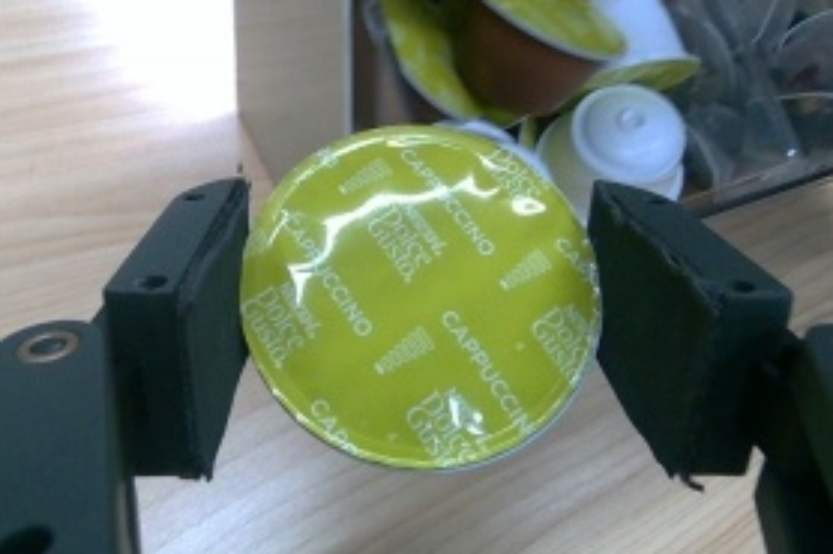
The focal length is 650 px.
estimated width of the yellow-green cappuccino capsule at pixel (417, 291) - 49 millimeters
